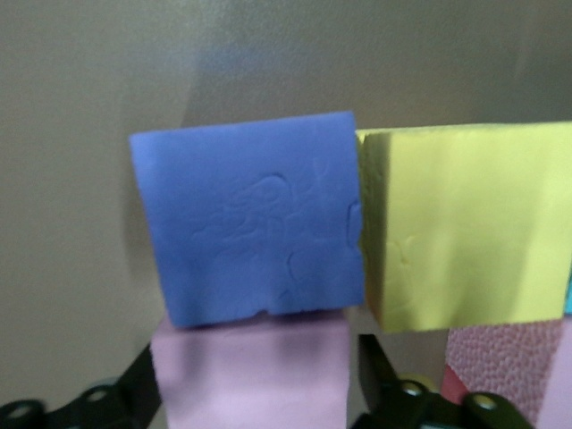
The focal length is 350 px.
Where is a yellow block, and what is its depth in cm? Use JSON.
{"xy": [467, 236], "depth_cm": 9.9}
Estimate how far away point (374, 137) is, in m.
0.104
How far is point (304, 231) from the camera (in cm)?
9.7
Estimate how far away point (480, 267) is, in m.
0.103
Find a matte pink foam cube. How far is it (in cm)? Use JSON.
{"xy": [264, 371], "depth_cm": 10.8}
